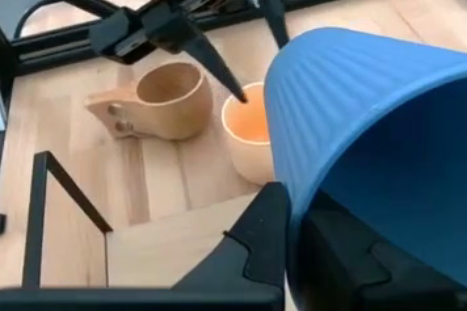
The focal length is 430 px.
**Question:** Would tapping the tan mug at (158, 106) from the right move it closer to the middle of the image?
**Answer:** No

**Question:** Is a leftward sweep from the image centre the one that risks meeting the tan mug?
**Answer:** Yes

